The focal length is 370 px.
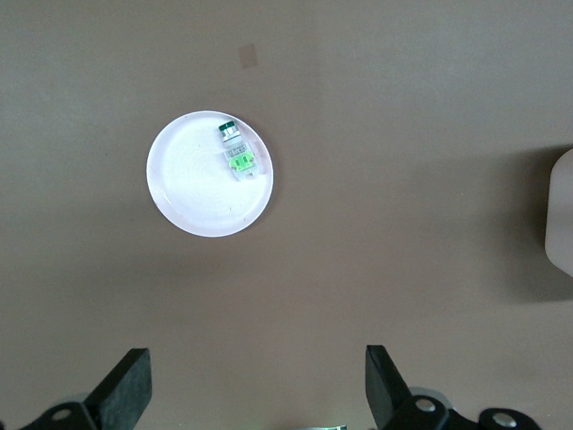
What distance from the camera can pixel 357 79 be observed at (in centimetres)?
51.9

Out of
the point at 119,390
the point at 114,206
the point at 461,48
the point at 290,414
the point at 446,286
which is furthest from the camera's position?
the point at 290,414

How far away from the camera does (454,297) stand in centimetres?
60.4

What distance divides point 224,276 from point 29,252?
313 millimetres

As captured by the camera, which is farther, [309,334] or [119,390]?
[309,334]

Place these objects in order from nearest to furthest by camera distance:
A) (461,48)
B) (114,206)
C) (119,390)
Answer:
(119,390) → (461,48) → (114,206)

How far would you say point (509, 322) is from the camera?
616 millimetres

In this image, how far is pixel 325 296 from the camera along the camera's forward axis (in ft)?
1.967

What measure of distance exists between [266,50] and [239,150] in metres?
0.144

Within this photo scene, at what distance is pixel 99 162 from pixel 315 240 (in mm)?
348

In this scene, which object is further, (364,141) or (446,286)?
(446,286)

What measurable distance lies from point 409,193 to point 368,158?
84mm

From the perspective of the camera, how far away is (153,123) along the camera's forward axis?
52.9 cm

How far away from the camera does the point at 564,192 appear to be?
51.2 centimetres

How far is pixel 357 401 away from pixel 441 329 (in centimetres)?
19.7

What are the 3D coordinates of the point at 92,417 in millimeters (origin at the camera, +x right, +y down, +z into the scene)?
(-57, 60, 106)

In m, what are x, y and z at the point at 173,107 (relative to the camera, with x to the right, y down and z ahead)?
(-0.162, -0.155, 0.524)

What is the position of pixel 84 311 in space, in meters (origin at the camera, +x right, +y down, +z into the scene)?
(-0.336, 0.161, 0.600)

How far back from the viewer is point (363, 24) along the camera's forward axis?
19.79 inches

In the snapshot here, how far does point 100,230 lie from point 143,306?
0.469ft

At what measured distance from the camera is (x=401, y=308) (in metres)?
0.607

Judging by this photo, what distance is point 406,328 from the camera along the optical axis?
0.616 meters

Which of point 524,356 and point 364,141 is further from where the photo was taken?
point 524,356
